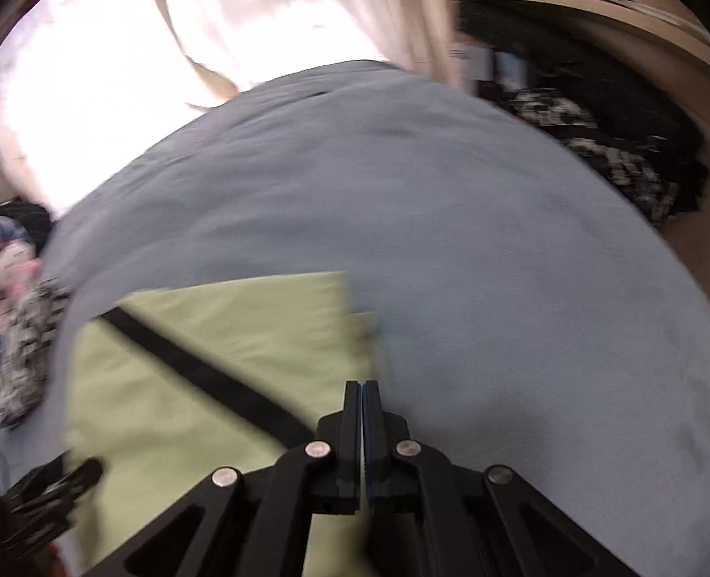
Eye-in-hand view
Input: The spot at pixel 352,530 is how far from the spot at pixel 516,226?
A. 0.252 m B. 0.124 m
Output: A. 0.252 m
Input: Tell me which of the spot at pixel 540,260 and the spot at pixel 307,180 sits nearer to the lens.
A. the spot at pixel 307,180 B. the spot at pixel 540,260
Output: B. the spot at pixel 540,260
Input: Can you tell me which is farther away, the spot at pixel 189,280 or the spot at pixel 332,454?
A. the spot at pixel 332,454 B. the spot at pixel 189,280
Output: B. the spot at pixel 189,280
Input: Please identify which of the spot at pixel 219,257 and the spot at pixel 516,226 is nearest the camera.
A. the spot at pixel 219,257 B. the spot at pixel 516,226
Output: B. the spot at pixel 516,226
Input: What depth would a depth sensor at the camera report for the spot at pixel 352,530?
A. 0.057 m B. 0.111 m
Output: B. 0.111 m
